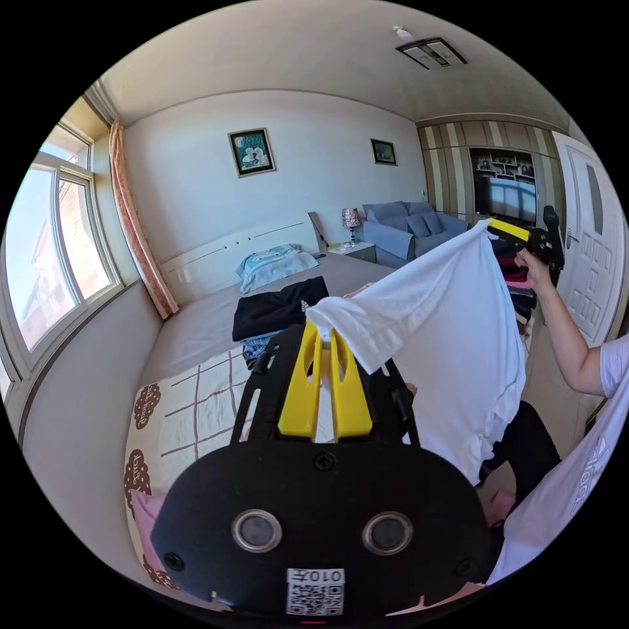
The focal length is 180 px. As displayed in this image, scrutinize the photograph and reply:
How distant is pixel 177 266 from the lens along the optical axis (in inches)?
62.69

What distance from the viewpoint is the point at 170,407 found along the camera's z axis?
1.988ft

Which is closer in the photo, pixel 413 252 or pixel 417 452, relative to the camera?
pixel 417 452

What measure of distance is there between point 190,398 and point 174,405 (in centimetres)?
9.3

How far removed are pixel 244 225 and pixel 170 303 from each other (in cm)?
114.0

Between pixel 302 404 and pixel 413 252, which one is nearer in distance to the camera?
pixel 302 404

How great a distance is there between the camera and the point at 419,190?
2764 millimetres

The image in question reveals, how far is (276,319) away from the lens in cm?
56.7

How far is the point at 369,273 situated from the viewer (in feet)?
4.501

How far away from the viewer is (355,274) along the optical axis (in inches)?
55.39

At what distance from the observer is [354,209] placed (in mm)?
2118

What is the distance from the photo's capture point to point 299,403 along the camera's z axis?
0.071 meters

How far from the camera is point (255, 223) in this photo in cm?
185.2

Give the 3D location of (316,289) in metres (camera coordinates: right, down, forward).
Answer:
(-0.003, -0.113, 0.668)

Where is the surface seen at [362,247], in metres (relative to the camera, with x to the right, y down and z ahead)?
(0.583, -0.931, 2.231)

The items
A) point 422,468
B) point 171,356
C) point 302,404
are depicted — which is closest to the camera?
point 422,468

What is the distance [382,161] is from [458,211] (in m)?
1.843

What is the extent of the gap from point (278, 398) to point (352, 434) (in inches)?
1.29

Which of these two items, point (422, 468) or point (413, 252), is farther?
point (413, 252)

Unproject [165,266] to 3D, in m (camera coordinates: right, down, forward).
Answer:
(-1.637, -0.577, 1.522)

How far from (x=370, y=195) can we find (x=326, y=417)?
2955mm

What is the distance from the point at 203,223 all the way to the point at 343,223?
173.2 centimetres

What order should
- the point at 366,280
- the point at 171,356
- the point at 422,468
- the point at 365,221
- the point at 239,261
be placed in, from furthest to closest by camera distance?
the point at 365,221 → the point at 239,261 → the point at 366,280 → the point at 171,356 → the point at 422,468
